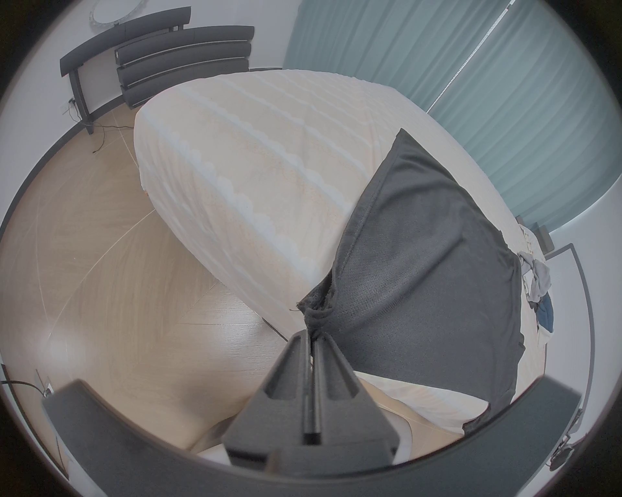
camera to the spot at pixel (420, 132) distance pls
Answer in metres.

Looks like 0.432 metres.

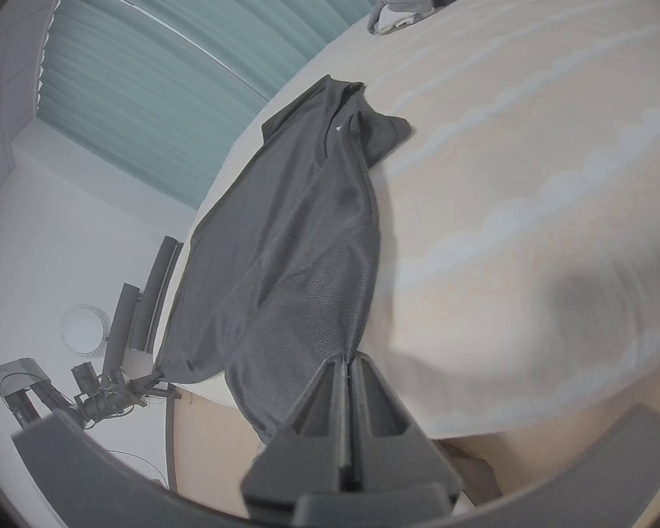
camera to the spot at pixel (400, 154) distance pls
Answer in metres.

Looks like 0.130 metres.

